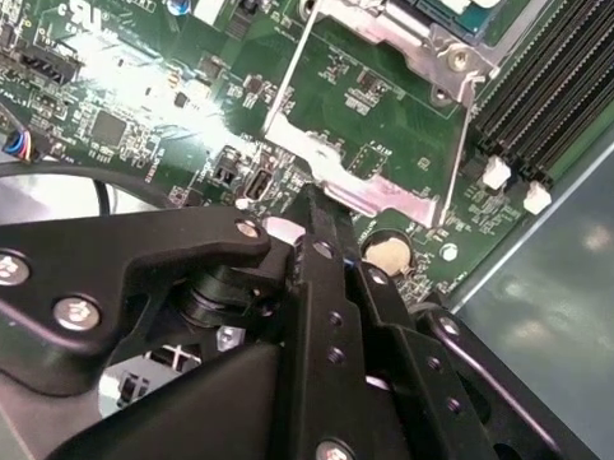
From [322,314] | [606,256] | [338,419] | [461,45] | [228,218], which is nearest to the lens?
[338,419]

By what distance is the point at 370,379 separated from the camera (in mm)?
96

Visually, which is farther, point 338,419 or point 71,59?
point 71,59

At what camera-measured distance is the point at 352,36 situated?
17.7 cm

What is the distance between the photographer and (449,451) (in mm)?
74

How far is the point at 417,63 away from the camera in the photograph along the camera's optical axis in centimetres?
17.6

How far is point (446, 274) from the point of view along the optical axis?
0.755 ft

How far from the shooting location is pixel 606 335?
0.23m

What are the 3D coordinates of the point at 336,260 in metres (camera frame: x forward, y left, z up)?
(0.126, -0.007, -0.008)

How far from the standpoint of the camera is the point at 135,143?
0.19 m

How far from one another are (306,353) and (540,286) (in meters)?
0.15

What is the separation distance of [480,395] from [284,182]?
120 mm

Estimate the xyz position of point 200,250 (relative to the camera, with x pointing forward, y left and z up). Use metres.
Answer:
(0.098, 0.021, -0.004)

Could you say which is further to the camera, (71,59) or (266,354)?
(71,59)

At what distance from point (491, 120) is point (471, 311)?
3.24 inches

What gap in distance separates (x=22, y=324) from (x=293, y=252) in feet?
0.24

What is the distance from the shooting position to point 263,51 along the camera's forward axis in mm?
178

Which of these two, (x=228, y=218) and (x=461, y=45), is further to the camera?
(x=461, y=45)

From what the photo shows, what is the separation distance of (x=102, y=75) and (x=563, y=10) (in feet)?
0.53

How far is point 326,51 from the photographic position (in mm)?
179

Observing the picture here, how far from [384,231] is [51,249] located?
0.517 ft

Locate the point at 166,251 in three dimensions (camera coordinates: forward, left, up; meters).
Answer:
(0.091, 0.026, -0.004)

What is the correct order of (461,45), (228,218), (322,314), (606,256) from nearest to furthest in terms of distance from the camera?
1. (322,314)
2. (228,218)
3. (461,45)
4. (606,256)
